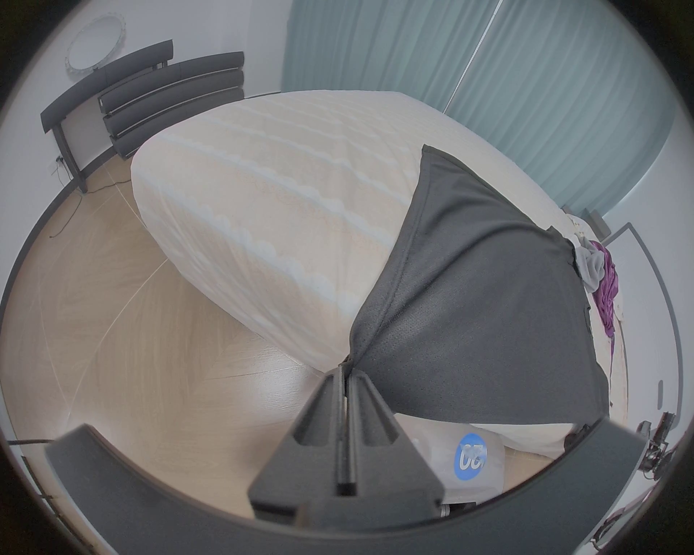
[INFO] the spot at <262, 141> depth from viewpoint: 21.3 centimeters
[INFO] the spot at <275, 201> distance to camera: 16.9 centimeters
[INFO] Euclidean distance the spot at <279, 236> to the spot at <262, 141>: 17.4 centimeters
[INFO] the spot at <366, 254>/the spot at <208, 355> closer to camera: The spot at <366, 254>
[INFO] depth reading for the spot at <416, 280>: 14.4 centimeters
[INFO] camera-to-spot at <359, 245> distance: 16.9 centimeters
